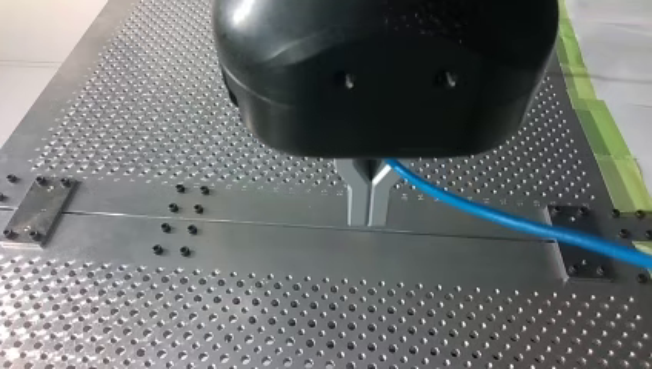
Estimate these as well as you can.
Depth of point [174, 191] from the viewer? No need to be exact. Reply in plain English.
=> That's 57 cm.
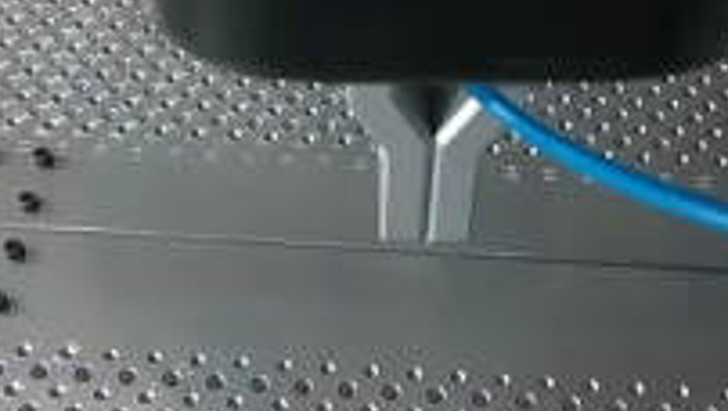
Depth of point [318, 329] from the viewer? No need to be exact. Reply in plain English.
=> That's 51 cm.
